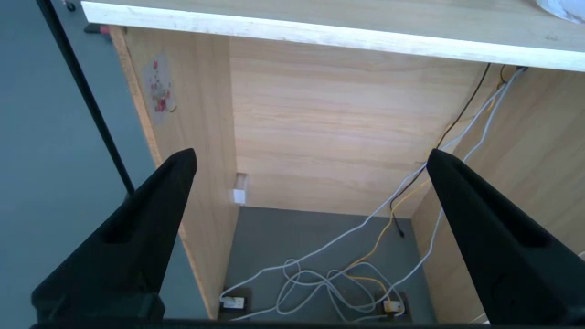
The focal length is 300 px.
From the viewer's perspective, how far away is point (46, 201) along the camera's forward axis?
1.248 metres

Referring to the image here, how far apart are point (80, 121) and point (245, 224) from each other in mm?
973

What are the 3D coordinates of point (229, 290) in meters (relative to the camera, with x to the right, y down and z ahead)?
(-0.223, 0.388, 1.106)

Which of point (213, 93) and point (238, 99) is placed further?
point (238, 99)

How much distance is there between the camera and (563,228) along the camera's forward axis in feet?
2.219

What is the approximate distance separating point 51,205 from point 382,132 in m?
1.292

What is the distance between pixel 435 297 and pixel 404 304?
112mm

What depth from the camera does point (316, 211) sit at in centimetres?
133.3

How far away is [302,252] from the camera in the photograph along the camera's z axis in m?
1.218

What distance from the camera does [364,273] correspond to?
118.4 cm

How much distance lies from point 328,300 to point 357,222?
35.0 centimetres

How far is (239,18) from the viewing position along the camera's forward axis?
245mm

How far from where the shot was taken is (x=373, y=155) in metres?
1.090

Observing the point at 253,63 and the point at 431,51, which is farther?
the point at 253,63

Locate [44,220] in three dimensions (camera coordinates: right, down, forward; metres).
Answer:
(-0.955, 0.152, 1.204)

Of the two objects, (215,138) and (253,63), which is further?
(253,63)

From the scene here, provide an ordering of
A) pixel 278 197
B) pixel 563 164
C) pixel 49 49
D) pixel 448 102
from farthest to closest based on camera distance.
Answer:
pixel 49 49 > pixel 278 197 > pixel 448 102 > pixel 563 164

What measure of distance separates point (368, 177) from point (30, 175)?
1.384 m

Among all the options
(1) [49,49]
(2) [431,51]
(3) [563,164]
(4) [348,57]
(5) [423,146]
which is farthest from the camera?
(1) [49,49]

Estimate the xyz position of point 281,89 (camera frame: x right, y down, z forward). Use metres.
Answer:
(-0.036, -0.263, 0.906)

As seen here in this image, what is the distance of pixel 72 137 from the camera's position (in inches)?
56.32

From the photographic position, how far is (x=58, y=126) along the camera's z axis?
1.462 meters

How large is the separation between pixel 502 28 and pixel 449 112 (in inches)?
25.01
